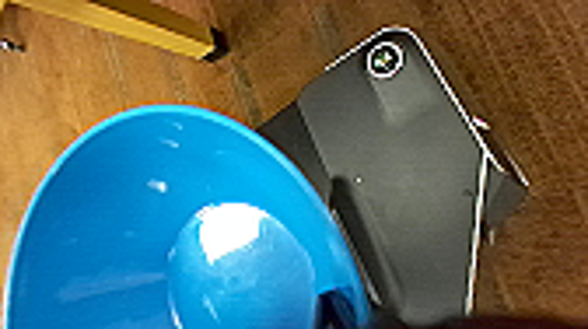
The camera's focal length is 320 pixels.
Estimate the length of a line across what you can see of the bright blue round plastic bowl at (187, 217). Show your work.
Physical size: about 14.5 cm
Endpoints: (26, 217), (330, 217)
Apparent size = 330 - 26 = 304 px
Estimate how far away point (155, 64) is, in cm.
125.9
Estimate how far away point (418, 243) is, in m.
0.458
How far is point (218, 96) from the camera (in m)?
1.065
